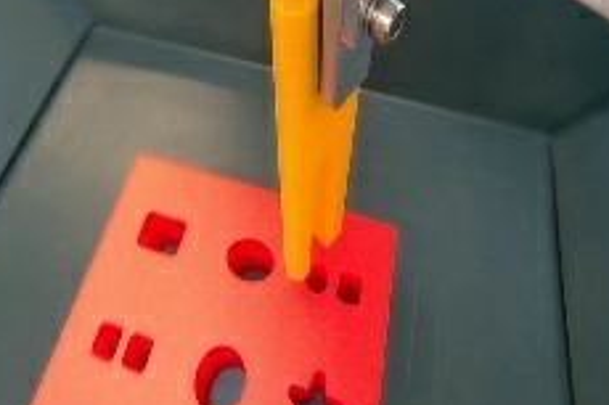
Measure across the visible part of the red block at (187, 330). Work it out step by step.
Physical size ≈ 23.0 cm
Endpoints: (70, 319), (383, 350)
Size in the image = √((383 - 70)² + (350 - 319)²) = 315 px
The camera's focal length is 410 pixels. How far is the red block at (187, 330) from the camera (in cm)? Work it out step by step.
Depth = focal length · physical size / size in the image = 410 · 23.0 / 315 = 29.9 cm
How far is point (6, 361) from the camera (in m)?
0.338
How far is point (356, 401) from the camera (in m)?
0.277
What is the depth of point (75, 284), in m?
0.366
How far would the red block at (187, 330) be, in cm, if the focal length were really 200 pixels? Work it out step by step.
Depth = focal length · physical size / size in the image = 200 · 23.0 / 315 = 14.6 cm
